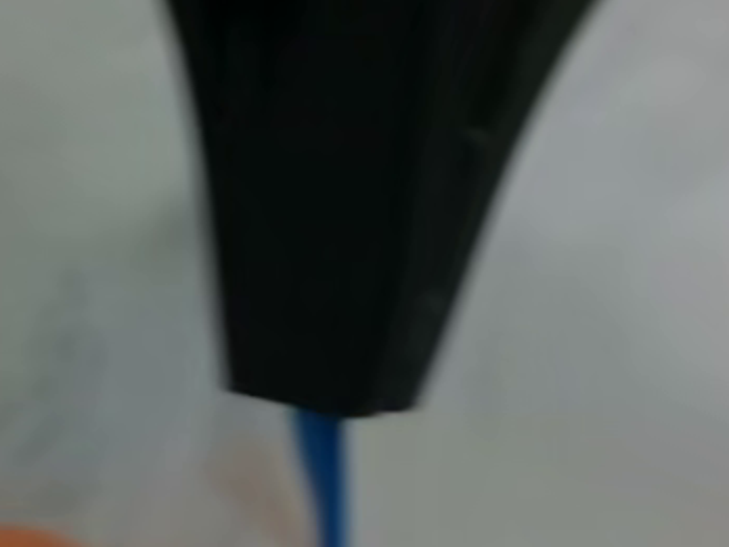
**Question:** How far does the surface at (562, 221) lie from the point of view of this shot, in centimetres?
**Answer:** 35.2

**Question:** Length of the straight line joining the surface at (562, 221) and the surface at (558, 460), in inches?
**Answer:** 2.7

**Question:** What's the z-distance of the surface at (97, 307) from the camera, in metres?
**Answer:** 0.379

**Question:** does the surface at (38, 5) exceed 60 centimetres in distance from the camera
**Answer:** no

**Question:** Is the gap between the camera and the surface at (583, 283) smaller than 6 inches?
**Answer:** no

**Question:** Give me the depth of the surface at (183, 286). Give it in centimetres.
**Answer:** 37.1

